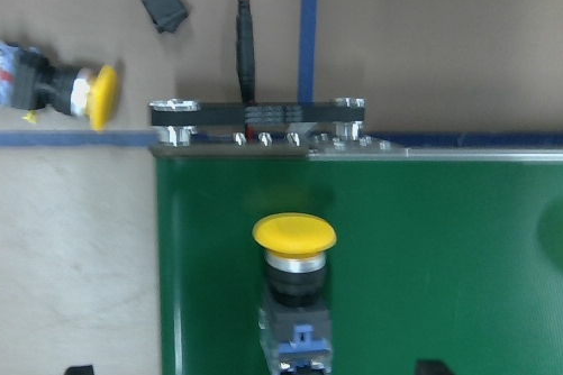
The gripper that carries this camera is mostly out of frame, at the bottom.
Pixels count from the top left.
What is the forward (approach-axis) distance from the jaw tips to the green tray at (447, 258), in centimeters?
The green tray at (447, 258) is 13.0 centimeters ahead.
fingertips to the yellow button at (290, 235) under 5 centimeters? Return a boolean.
false
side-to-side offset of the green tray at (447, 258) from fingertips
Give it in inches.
Roughly 4.6 inches to the right for the green tray at (447, 258).
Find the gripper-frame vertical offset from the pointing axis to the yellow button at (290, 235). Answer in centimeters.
For the arm to point straight at the yellow button at (290, 235), its up/down shift in the gripper's frame is 2.2 centimeters up.
